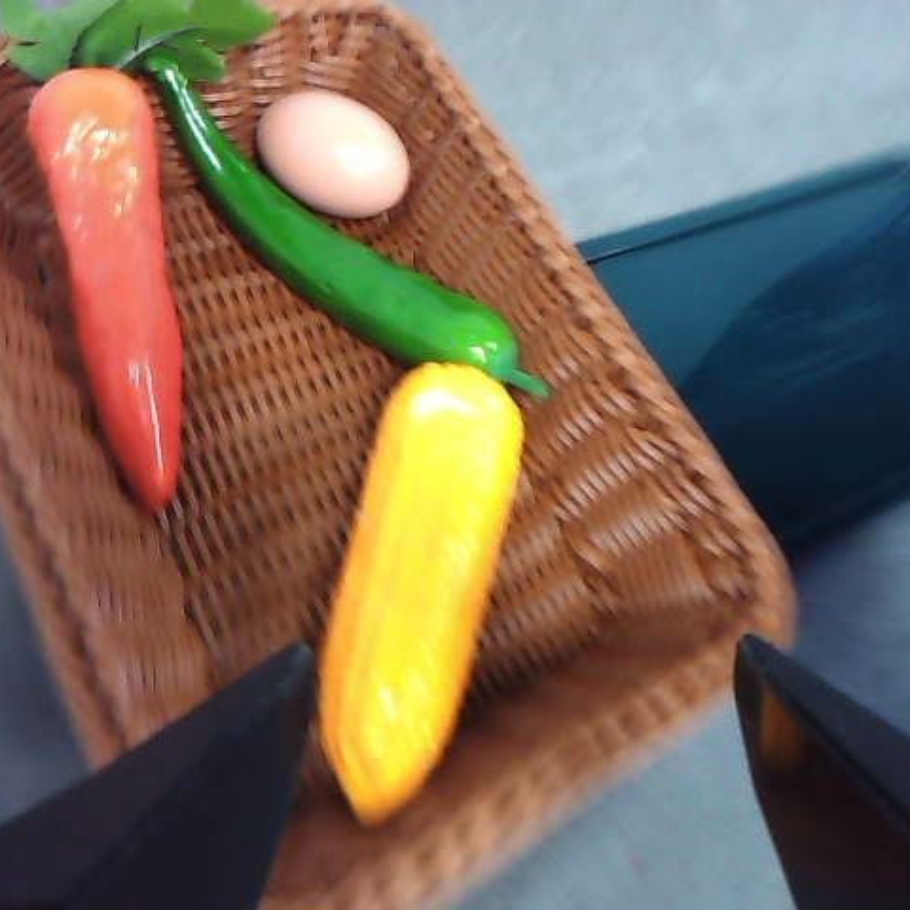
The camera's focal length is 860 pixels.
Sliding the brown wicker basket @ (639, 564) over to the green pepper would move it in the image in this vertical direction: up.
Toward the green pepper, the corn must move in the image in this vertical direction: up.
From the camera's view, relative to the brown wicker basket @ (639, 564), the green pepper is on the left.
For the brown wicker basket @ (639, 564) to get to the corn, it must be dragged across the image to the left.
